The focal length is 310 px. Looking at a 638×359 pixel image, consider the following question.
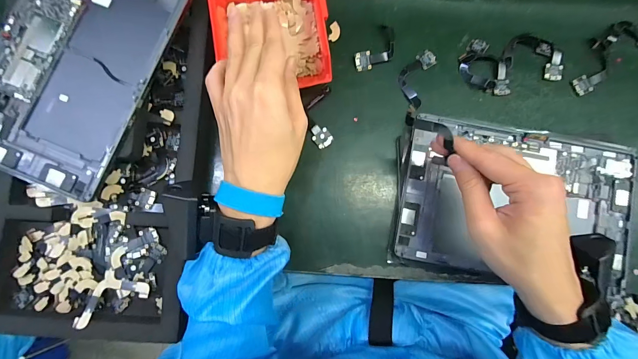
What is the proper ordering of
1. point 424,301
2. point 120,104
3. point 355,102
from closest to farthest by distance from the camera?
point 120,104 → point 355,102 → point 424,301

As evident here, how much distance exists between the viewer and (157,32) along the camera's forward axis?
0.34m

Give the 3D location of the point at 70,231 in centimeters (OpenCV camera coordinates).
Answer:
(-28.0, 5.9, 35.1)

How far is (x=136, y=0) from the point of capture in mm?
341

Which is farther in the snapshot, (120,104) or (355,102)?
(355,102)

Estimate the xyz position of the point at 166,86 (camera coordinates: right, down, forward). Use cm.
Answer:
(-18.2, -11.1, 37.2)

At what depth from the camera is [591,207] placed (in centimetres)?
35.4

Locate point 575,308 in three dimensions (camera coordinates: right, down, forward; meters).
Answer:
(0.195, 0.098, 0.237)

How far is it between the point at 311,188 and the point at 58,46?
314 millimetres

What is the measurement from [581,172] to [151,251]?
498mm

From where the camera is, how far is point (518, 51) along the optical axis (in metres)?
0.39

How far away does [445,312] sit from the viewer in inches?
18.25

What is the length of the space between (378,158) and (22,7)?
42.4cm

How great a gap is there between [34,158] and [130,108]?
11.0cm

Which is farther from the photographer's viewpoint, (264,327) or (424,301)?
(424,301)

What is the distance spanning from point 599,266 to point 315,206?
10.57 inches

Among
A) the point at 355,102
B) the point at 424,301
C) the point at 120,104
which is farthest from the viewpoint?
the point at 424,301

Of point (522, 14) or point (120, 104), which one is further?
point (522, 14)

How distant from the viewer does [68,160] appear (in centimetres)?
32.3

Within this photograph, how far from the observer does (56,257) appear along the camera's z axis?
1.144ft

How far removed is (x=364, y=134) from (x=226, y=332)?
0.845ft

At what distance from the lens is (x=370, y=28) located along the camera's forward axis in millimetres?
396

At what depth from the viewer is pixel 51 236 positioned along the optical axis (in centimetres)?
35.8
